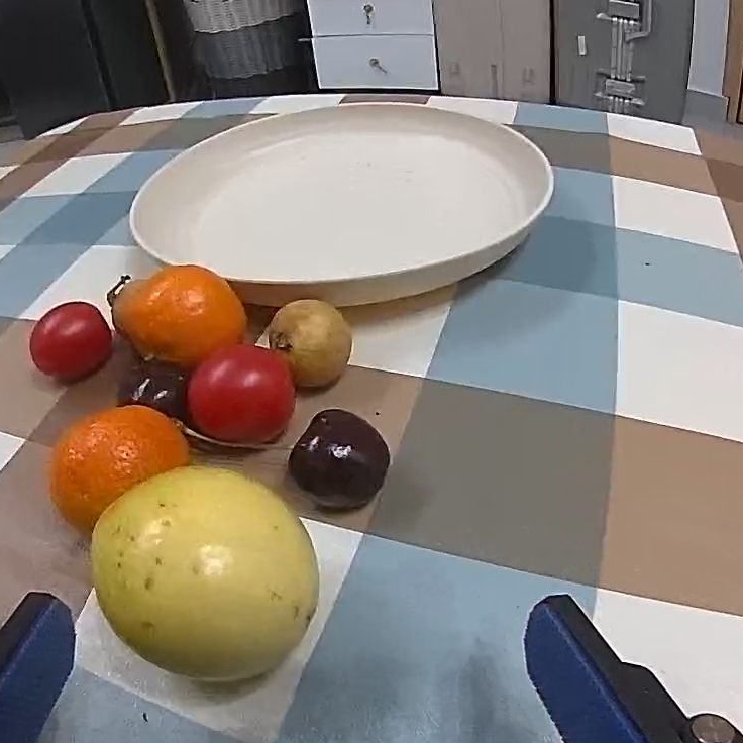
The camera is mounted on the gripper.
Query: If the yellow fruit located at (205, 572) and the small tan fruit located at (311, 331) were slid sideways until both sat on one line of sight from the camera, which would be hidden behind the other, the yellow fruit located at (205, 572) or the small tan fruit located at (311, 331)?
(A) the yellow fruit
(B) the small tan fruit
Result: (B) the small tan fruit
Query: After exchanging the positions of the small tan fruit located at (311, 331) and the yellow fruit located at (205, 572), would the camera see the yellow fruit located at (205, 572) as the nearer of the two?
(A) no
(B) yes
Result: (A) no
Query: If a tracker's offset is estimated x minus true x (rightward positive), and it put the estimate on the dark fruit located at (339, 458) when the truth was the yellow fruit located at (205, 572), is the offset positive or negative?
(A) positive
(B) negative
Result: (A) positive
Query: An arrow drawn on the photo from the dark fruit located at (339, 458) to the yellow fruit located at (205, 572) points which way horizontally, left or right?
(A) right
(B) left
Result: (B) left
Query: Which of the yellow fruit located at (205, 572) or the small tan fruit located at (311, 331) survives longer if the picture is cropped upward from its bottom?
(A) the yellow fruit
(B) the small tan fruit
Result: (B) the small tan fruit
